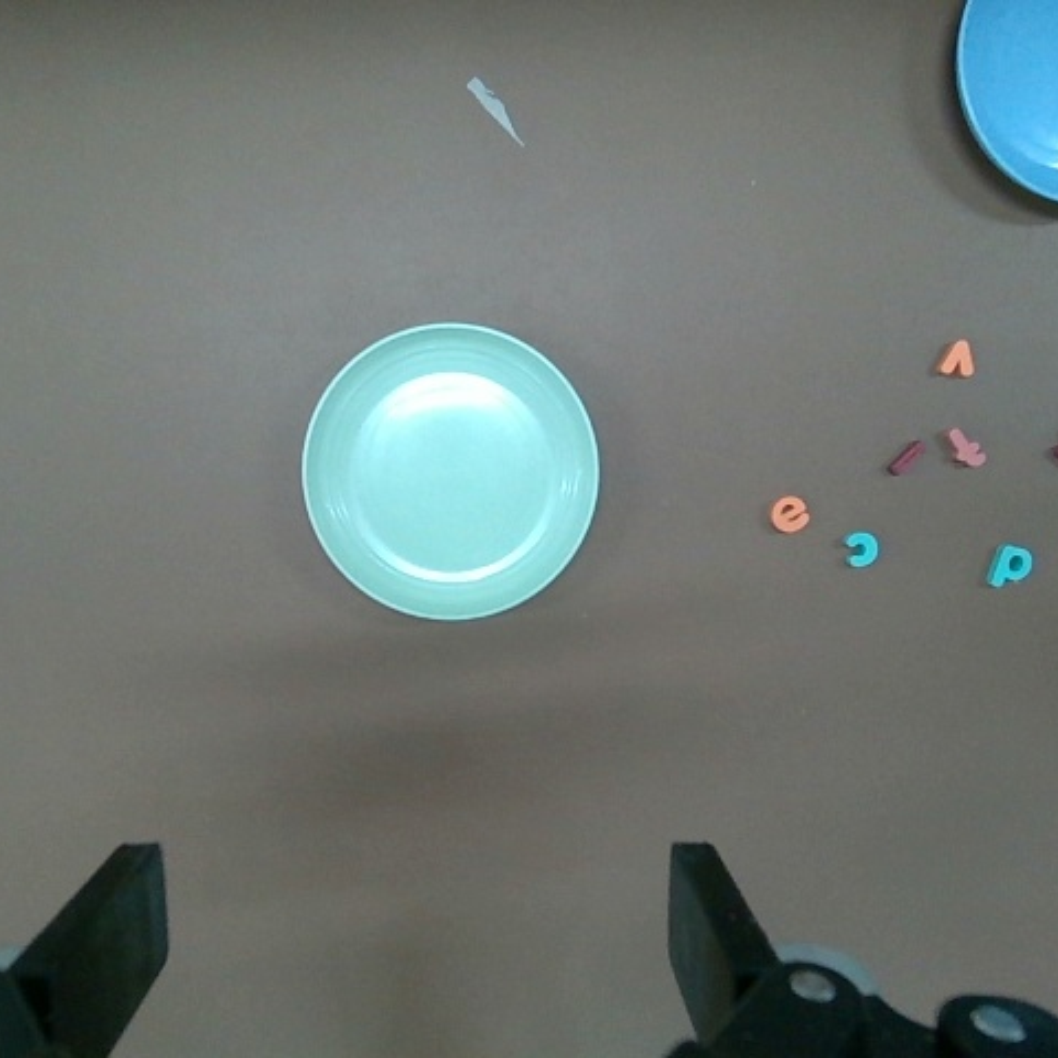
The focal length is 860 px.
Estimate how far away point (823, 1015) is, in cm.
9.9
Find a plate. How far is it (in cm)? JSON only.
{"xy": [450, 461], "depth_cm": 58.7}
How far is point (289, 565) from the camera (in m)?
0.599
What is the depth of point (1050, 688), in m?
0.630
